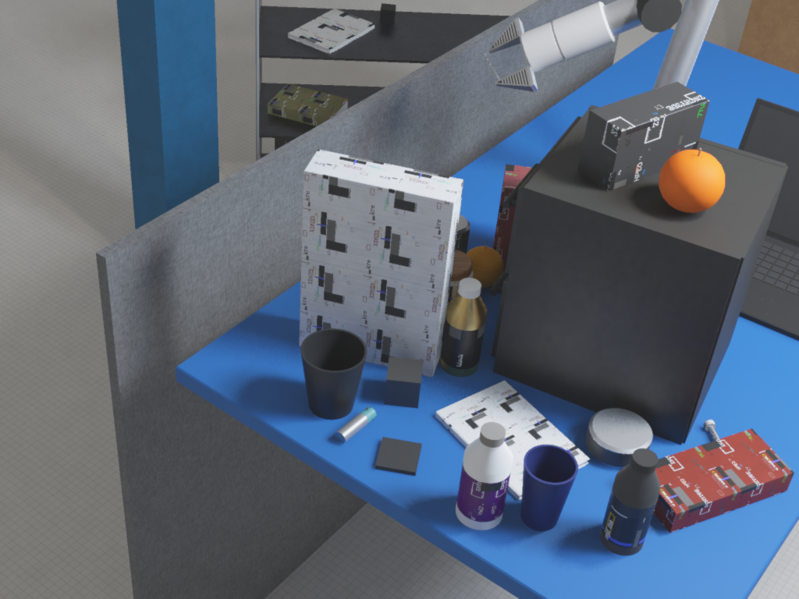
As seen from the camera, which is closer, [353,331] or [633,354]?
[633,354]

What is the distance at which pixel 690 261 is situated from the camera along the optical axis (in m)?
1.430

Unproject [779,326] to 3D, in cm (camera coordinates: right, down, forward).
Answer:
(58.0, 4.1, 179.4)

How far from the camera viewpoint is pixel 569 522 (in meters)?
1.472

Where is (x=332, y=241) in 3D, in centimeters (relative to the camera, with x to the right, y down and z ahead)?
(-8.9, -7.7, 156.4)

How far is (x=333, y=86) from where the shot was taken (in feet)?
12.116

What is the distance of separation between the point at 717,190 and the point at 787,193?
0.586 meters

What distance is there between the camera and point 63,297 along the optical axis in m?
3.204

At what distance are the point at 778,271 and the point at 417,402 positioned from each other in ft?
2.250

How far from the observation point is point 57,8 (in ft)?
14.961

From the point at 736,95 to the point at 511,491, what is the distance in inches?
48.81

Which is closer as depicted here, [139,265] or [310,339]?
[310,339]

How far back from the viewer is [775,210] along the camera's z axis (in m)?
1.968

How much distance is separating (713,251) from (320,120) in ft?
7.247

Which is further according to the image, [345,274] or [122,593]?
[122,593]

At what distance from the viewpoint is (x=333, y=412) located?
5.156 ft

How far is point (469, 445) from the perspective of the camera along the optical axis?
1.415 m
